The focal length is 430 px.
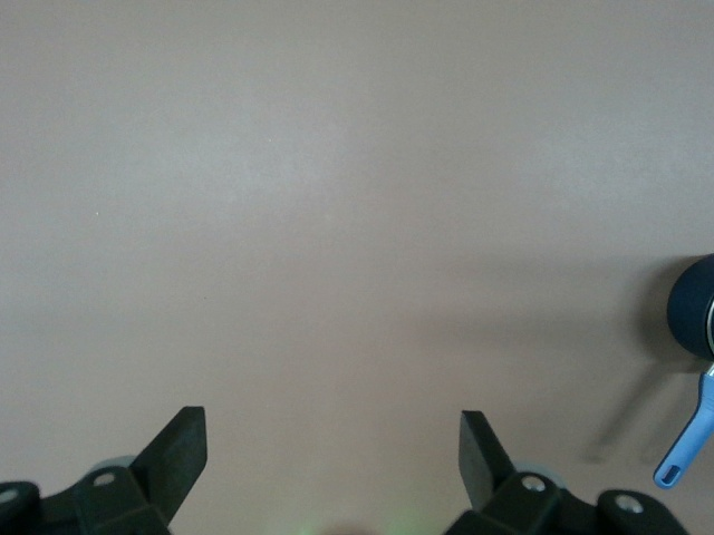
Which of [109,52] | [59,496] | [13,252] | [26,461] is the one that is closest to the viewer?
[59,496]

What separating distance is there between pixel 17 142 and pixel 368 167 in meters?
0.53

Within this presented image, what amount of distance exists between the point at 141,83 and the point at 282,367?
46.8 cm

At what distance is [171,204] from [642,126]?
68.4cm

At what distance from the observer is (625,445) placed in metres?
0.66

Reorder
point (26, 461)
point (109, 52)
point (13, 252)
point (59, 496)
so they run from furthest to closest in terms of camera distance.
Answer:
1. point (26, 461)
2. point (13, 252)
3. point (109, 52)
4. point (59, 496)

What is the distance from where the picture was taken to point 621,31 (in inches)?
22.84

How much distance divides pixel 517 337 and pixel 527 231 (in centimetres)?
15.8

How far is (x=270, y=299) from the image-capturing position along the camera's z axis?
0.66m

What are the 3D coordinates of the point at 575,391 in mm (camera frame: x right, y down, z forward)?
(326, 182, 653)

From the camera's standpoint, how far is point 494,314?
64.3cm

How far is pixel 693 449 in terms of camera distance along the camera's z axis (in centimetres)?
56.1

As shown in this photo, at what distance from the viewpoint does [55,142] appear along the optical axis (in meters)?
0.64

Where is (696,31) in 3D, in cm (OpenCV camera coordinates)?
(44.9, -32.2, 57.6)

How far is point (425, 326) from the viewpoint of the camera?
65.1 cm

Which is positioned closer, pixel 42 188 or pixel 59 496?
pixel 59 496

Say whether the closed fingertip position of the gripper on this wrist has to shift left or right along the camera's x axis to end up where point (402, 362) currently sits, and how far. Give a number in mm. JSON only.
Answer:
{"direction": "right", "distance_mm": 74}

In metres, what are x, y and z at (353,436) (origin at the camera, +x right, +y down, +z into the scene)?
(-0.012, 0.260, 0.682)

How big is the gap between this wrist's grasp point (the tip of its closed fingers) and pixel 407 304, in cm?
49.0

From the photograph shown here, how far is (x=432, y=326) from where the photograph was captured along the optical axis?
65.0cm

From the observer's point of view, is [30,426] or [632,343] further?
[30,426]

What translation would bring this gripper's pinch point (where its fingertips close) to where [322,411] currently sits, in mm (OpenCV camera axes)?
(-49, 157, 514)

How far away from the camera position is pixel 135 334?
2.217 feet

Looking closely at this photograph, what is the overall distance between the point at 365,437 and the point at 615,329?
413 mm

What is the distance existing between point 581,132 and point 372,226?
322mm

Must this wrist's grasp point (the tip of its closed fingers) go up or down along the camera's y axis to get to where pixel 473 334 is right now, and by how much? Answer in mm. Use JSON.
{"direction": "down", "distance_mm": 32}
